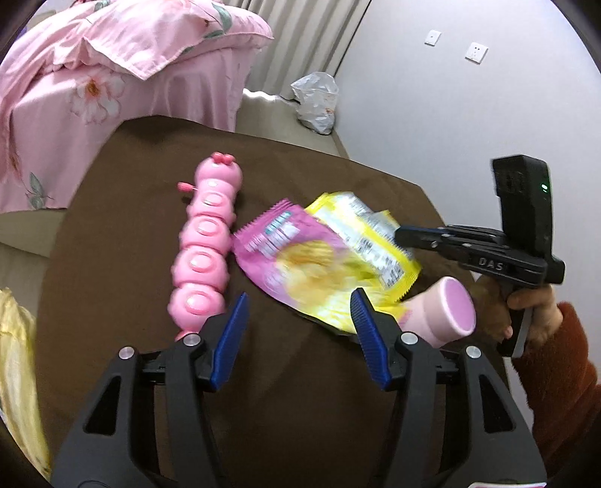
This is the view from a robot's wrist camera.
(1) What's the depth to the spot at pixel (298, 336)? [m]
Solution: 0.147 meters
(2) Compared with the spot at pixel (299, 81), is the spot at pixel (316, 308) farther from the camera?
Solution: no
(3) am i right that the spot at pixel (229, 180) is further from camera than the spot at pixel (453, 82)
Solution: no
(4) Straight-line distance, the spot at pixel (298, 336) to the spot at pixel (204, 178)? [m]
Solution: 0.135 meters
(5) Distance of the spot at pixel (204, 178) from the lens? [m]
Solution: 0.163 meters
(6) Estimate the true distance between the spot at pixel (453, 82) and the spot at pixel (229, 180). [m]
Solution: 0.932 meters
